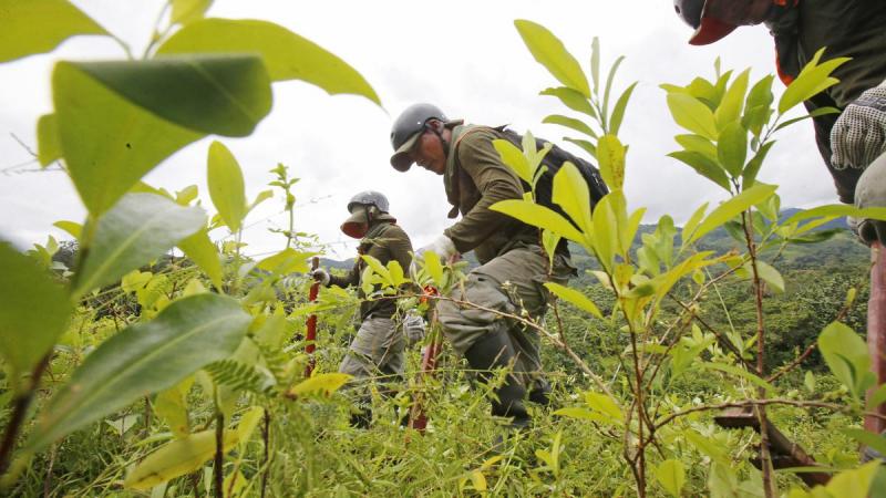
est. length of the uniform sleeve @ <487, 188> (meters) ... 0.5
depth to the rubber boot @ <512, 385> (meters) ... 2.2
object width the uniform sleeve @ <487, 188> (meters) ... 0.2
